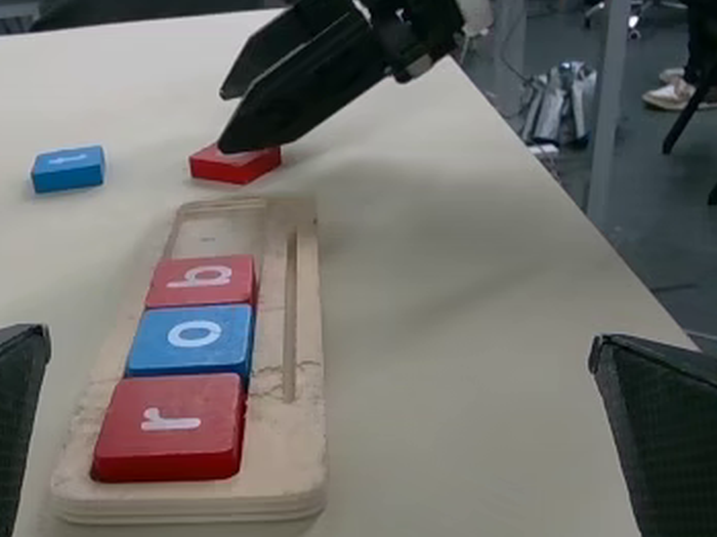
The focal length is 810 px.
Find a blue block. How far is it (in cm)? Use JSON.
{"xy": [179, 339], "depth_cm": 20.7}
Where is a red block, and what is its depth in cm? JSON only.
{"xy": [171, 427], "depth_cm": 17.6}
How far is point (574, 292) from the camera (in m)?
0.24
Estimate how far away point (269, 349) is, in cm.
21.1
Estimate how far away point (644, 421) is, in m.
0.09
